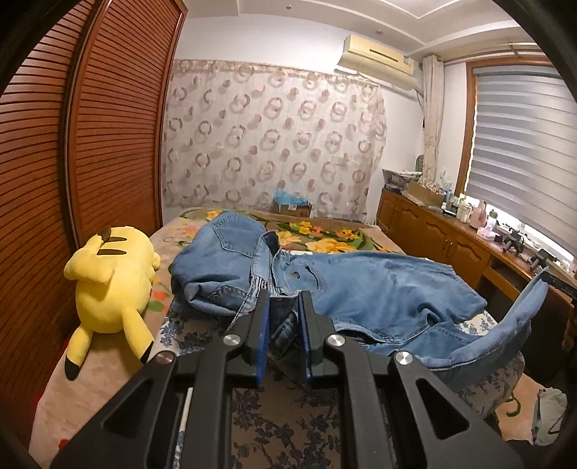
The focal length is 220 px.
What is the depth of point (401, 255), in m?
0.546
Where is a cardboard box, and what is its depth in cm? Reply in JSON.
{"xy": [289, 209], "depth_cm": 201.5}
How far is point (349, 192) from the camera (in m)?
2.244
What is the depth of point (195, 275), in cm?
28.7
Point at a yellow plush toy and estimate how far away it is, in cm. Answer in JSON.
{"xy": [113, 269], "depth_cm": 40.9}
